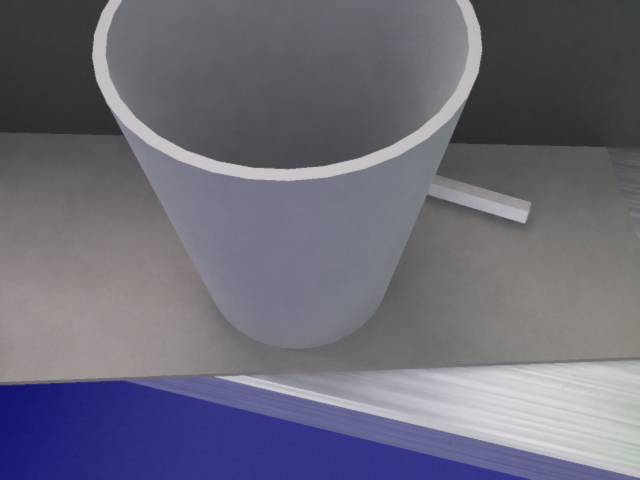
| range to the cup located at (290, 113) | 245 millimeters |
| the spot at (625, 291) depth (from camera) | 255 millimeters |
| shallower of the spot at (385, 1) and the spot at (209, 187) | The spot at (209, 187) |
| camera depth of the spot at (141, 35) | 192 millimeters |
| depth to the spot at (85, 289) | 255 millimeters |
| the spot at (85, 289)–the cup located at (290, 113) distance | 93 millimeters |
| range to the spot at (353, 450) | 1100 millimeters |
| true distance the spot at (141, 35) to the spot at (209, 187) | 59 millimeters |
